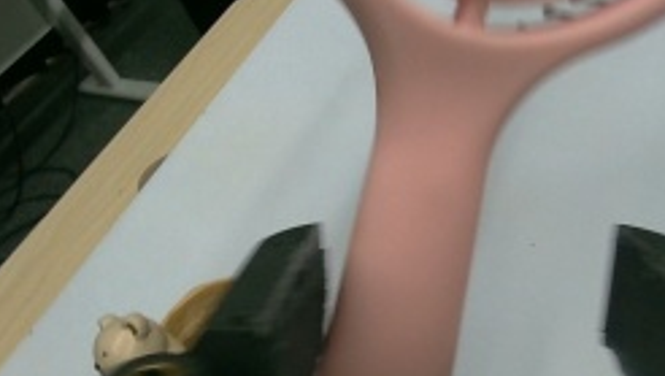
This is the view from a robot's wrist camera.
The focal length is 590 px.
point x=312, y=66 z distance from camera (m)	0.49
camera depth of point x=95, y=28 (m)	2.30
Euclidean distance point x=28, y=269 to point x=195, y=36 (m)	1.69
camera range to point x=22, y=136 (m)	1.95
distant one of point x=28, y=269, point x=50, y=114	point x=50, y=114
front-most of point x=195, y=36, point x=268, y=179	point x=268, y=179
